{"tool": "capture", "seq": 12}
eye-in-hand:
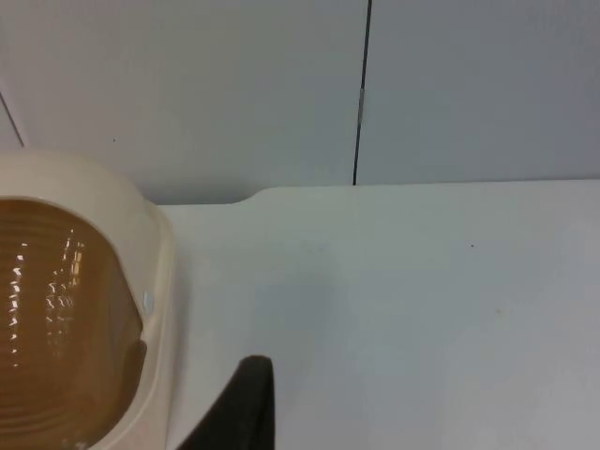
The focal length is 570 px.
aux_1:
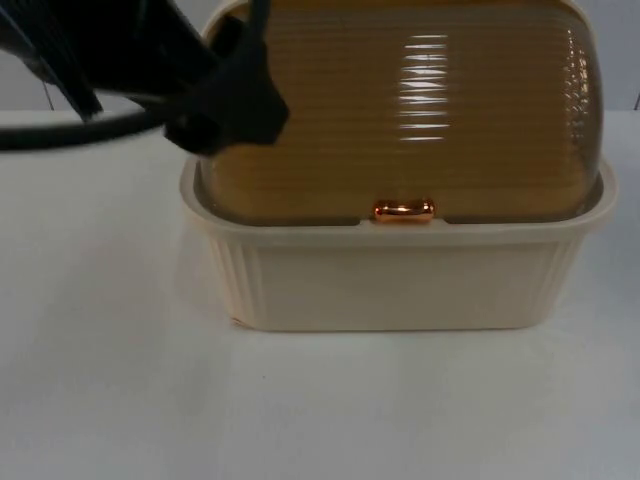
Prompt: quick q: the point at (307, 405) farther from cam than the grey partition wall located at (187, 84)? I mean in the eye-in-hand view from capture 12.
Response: no

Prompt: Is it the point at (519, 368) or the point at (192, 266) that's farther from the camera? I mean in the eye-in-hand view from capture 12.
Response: point at (192, 266)

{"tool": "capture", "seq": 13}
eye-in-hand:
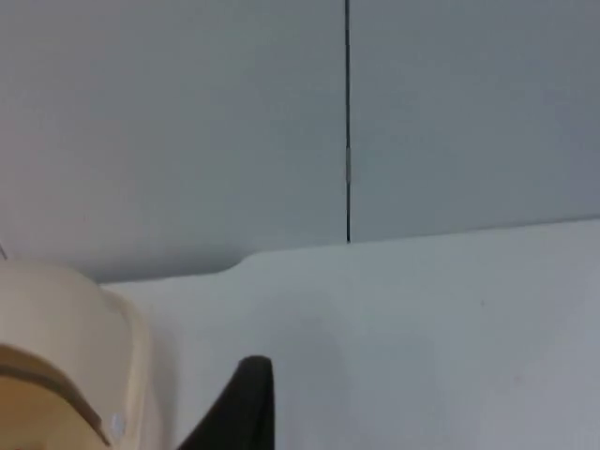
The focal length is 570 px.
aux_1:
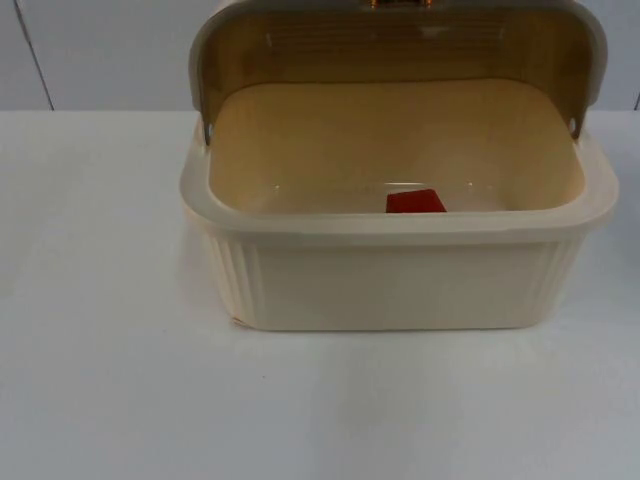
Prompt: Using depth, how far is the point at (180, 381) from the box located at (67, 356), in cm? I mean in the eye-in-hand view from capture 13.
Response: 24.9

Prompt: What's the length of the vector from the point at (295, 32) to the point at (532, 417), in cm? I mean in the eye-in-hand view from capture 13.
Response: 40.2

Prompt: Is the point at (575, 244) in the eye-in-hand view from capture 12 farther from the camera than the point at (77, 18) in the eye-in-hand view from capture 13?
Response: yes

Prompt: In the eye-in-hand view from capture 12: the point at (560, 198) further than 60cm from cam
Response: yes

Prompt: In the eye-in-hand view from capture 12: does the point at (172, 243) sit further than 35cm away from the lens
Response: yes

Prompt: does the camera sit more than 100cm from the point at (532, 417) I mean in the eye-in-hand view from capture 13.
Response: no

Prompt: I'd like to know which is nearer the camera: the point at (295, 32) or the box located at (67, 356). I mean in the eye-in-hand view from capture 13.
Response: box located at (67, 356)

